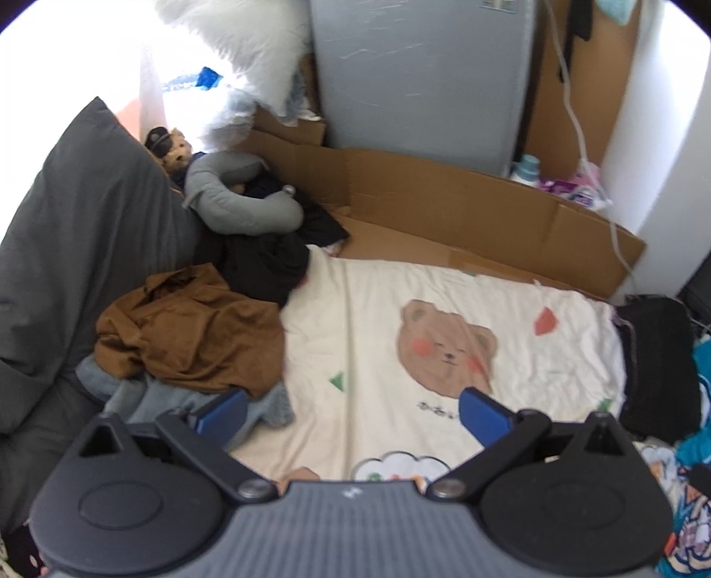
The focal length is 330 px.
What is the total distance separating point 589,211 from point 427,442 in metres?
0.55

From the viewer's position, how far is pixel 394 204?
75.1cm

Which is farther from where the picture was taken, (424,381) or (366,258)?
(366,258)

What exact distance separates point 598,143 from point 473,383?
2.282 feet

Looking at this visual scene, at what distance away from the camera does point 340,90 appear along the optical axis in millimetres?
594

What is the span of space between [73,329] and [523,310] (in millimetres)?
874

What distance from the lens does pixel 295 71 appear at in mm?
548

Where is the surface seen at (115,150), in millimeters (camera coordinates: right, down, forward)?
(-446, -295, 437)

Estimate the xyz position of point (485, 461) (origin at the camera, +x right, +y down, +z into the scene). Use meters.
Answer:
(0.031, 0.036, 0.067)

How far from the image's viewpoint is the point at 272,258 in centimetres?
61.7

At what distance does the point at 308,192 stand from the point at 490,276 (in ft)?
1.63

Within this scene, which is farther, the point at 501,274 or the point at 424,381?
the point at 501,274

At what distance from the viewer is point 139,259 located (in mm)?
523

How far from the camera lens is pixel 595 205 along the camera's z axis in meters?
0.54

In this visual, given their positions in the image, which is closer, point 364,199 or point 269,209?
point 269,209

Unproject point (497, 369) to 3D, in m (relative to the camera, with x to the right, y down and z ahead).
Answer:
(0.266, 0.111, 0.567)

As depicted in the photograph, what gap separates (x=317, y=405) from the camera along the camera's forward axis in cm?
54.4

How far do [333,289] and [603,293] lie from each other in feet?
2.13

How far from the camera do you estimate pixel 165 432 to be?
0.08 metres

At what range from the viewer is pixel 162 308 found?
0.52m

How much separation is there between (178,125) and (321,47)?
1.254ft
